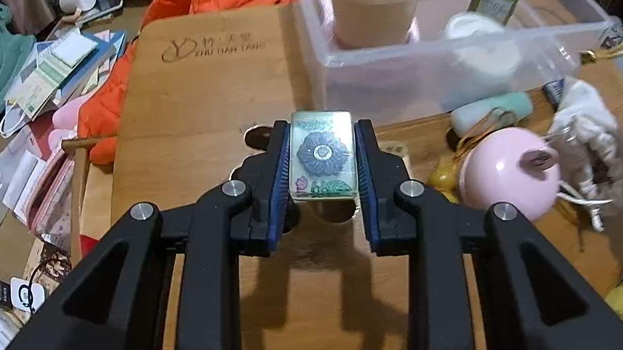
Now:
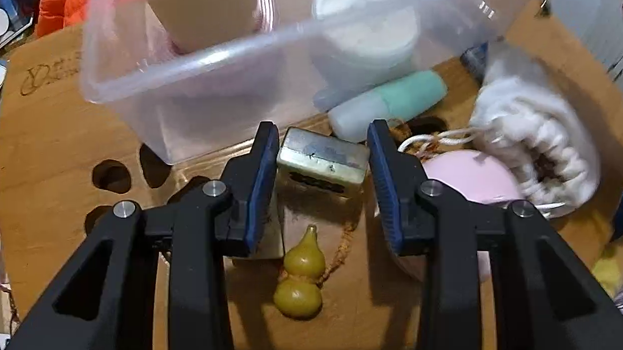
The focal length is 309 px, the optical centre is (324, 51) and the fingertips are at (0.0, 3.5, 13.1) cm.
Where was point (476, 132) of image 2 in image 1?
[554, 137]
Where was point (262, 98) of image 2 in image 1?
[399, 95]
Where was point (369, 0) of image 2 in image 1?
[484, 32]
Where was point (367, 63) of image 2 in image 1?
[481, 79]
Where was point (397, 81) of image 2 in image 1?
[500, 96]
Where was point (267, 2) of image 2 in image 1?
[414, 22]
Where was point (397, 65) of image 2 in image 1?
[501, 84]
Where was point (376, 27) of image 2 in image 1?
[491, 52]
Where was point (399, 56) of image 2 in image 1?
[504, 77]
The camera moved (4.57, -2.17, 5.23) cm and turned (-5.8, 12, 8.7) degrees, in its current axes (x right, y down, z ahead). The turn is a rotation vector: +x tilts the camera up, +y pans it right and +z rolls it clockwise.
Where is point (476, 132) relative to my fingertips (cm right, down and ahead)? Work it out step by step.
In image 1: (554, 137)
Lens distortion: too large to triangulate
Estimated depth ≈ 13.4 cm
Right of the camera ≈ 7.4 cm
Down from the camera ≈ 3.9 cm
From the fingertips = (right, down, depth) - fingertips = (7.4, 3.9, 13.4) - (0.0, 3.5, 13.1) = (7.4, 0.4, 0.3) cm
Is that point where the fingertips would close? no
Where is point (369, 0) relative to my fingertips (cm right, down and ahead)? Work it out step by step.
In image 1: (484, 32)
Lens distortion: too large to triangulate
Estimated depth ≈ 18.3 cm
Right of the camera = (x - centre x) * depth / focal length = (369 - 324) * 18.3 / 309 = 2.7 cm
Down from the camera = (y - centre y) * depth / focal length = (0 - 51) * 18.3 / 309 = -3.0 cm
From the fingertips = (right, down, depth) - fingertips = (2.7, -3.0, 18.3) - (0.0, 3.5, 13.1) = (2.7, -6.5, 5.2) cm
Is that point where the fingertips would close? no
